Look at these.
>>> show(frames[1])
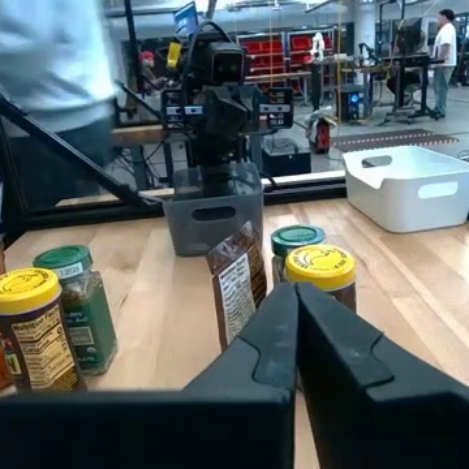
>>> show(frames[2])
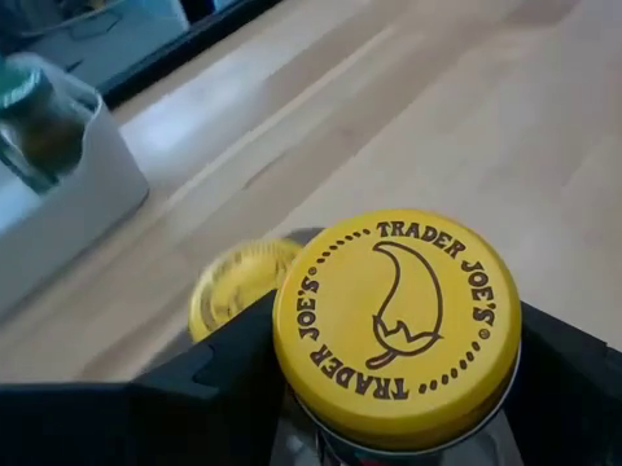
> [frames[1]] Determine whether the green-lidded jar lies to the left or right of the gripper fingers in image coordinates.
left
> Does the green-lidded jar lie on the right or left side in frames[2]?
left
